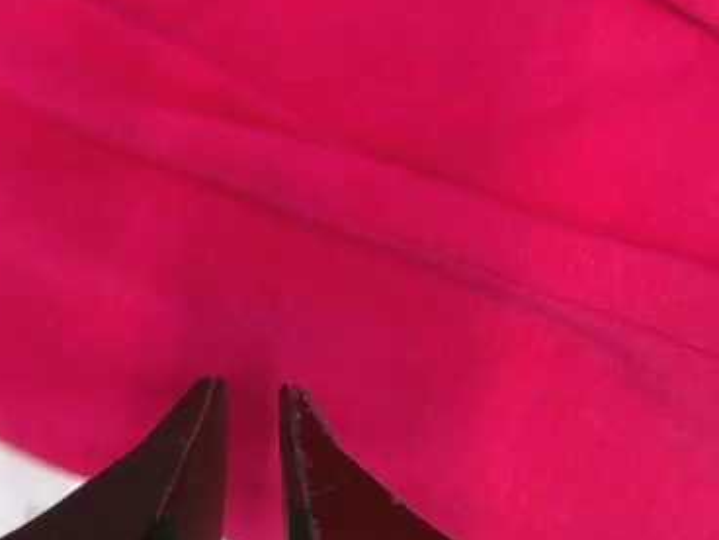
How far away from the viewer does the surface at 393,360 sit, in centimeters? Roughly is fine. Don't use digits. Seventeen centimetres.
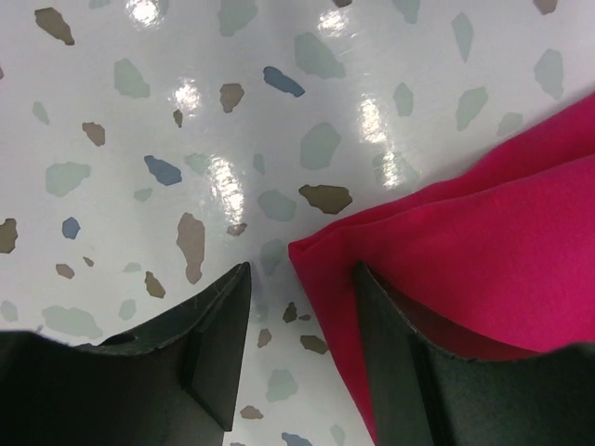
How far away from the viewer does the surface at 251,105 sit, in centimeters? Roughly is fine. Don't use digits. Fourteen centimetres.
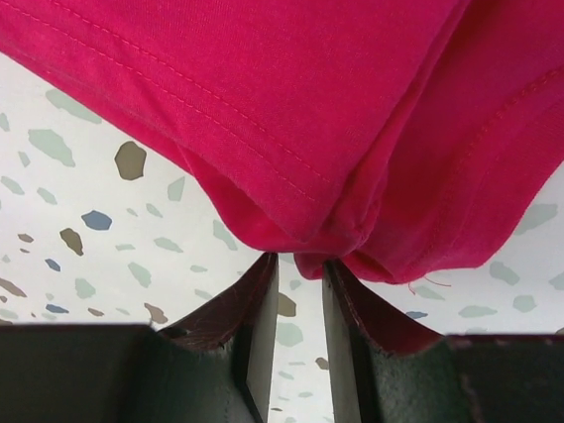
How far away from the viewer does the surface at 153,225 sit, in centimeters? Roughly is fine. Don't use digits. Eighteen centimetres.
